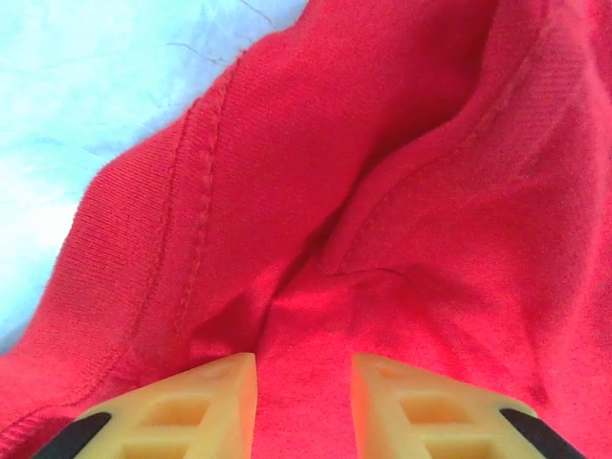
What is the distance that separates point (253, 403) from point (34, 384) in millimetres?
50

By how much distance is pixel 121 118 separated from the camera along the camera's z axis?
0.073 metres

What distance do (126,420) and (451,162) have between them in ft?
0.266

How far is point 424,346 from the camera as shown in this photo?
10.5 centimetres

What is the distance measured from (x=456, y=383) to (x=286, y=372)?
0.044m

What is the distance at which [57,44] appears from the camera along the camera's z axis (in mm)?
67

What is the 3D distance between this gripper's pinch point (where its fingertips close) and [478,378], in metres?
0.057

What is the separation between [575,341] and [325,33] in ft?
0.388

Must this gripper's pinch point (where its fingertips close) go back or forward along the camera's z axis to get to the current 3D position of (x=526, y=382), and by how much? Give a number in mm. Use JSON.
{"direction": "forward", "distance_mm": 25}

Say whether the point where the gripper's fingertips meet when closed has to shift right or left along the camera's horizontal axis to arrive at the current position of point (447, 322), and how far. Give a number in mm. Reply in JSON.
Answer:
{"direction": "right", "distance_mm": 40}

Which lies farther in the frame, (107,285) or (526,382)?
(526,382)

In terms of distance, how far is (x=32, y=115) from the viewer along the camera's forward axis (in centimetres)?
7.0

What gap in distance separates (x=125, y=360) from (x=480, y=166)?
0.093 metres

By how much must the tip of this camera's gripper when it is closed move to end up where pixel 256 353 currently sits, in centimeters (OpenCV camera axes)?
(-1.2, -0.3, 0.5)

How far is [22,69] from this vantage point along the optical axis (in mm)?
67

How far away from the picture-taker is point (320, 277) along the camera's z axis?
3.73 inches

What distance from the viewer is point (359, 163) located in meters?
0.085

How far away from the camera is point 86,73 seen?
69 millimetres

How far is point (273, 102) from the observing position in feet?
0.237

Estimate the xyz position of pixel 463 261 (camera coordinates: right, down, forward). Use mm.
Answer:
(42, 8, 98)

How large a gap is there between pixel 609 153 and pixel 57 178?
0.127m

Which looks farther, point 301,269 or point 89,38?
point 301,269

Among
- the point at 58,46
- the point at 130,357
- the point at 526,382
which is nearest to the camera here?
the point at 58,46

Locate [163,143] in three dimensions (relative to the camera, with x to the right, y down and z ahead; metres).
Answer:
(-0.026, -0.016, 0.071)

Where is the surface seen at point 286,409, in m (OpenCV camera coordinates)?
(-0.004, 0.050, 0.105)

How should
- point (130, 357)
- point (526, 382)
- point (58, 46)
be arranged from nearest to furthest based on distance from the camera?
point (58, 46) → point (130, 357) → point (526, 382)

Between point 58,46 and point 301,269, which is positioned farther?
point 301,269
